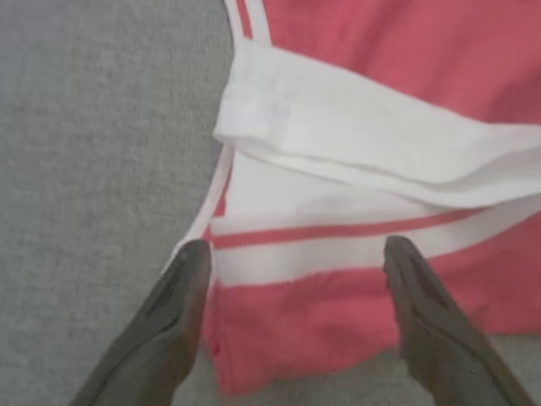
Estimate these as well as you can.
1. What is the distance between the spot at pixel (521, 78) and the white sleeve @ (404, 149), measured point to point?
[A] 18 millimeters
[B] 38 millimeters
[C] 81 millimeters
C
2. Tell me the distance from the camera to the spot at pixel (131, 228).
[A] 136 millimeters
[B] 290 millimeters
A
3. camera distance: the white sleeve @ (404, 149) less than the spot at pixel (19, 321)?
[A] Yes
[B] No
B
